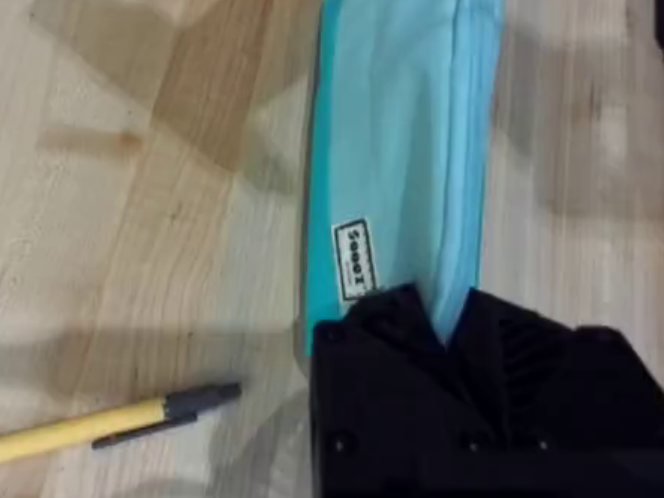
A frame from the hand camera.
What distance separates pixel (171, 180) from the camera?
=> 26.0 cm
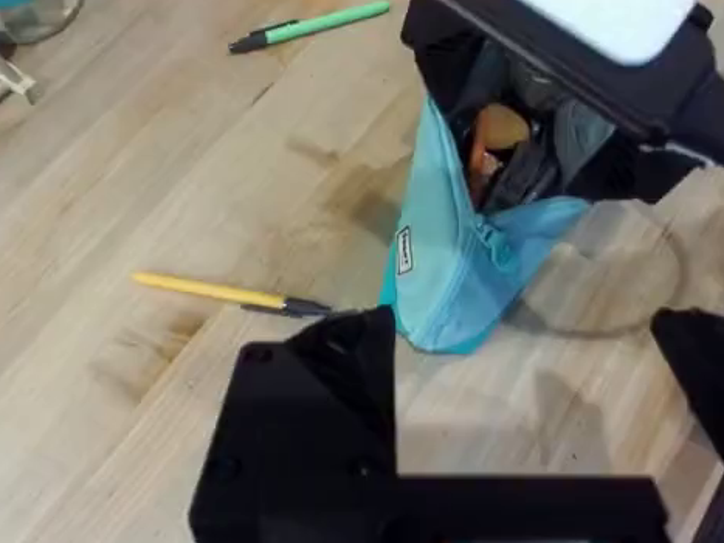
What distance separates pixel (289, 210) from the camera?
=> 44.4 cm
